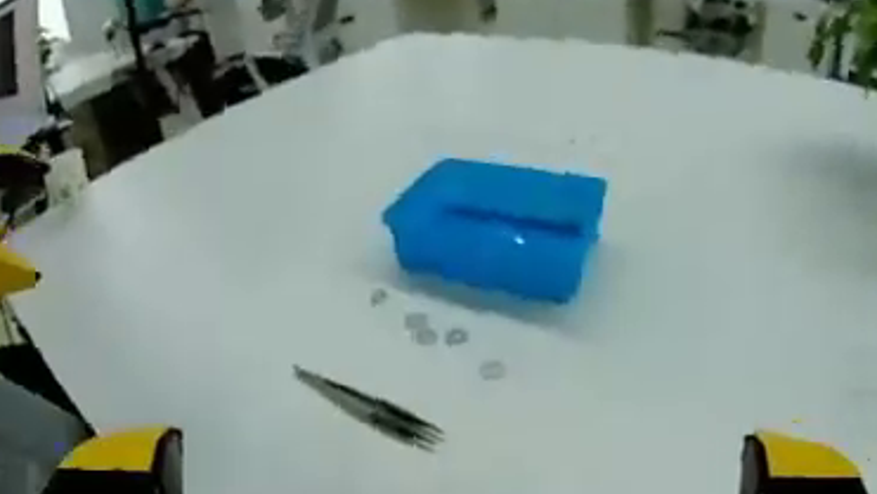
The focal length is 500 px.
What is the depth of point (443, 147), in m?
0.594
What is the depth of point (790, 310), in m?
0.332
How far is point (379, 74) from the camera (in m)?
0.863
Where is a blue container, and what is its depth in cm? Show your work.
Position in the image: (481, 235)
Edge pixels: (390, 206), (592, 243)
Apparent size = √((592 − 390)² + (243 − 206)²) = 205 px
Physical size ≈ 16.3 cm
Distance from the camera = focal length × physical size / apparent size = 500 × 16.3 / 205 = 39.8 cm
